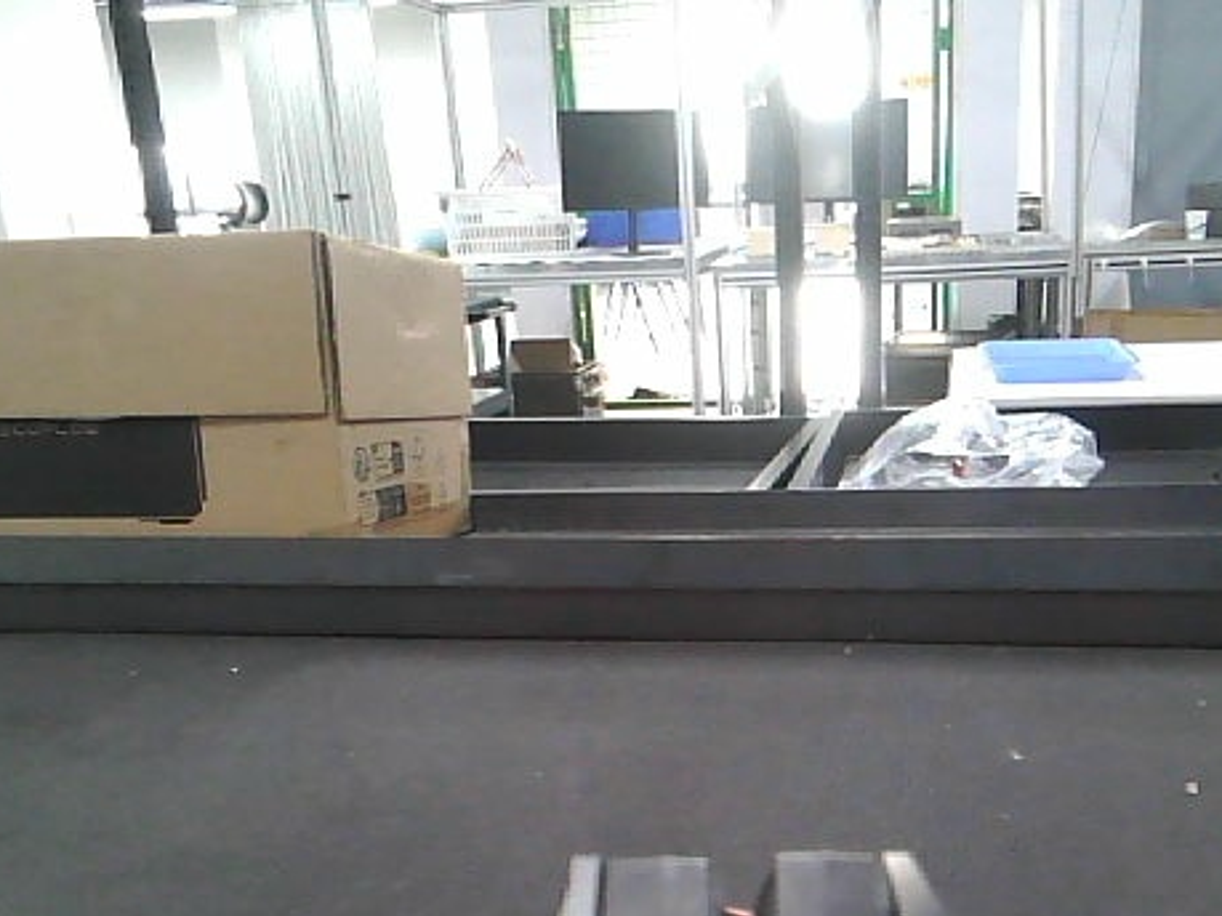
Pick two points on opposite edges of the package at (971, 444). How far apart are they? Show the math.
Physical size ≈ 27.7 cm
Endpoints: (874, 444), (1095, 444)
Size in the image = 1095 - 874 = 221 px
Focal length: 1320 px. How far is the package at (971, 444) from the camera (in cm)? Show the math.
Depth = focal length * physical size / size in the image = 1320 * 27.7 / 221 = 165.4 cm
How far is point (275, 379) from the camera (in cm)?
97.4
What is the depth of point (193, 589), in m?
1.006
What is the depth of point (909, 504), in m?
1.153
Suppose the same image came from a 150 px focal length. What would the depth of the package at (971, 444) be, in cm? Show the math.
Depth = focal length * physical size / size in the image = 150 * 27.7 / 221 = 18.8 cm
